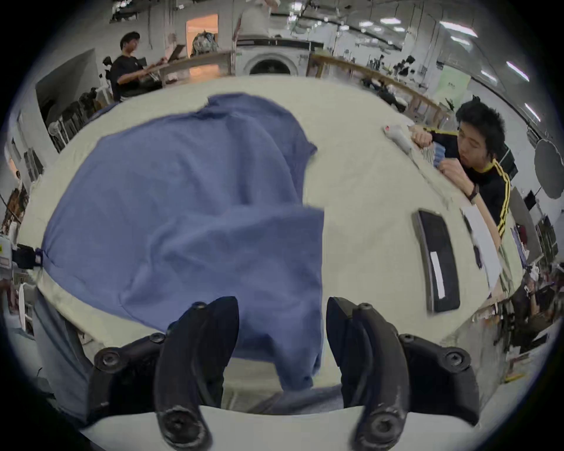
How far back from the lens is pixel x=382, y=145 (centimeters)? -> 32.0cm.
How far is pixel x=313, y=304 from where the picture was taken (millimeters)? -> 136mm.
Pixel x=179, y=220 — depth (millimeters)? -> 166mm.
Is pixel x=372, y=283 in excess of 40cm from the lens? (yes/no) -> No.
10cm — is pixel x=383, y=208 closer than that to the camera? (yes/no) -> No.
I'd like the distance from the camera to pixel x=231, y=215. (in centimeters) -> 16.2cm.
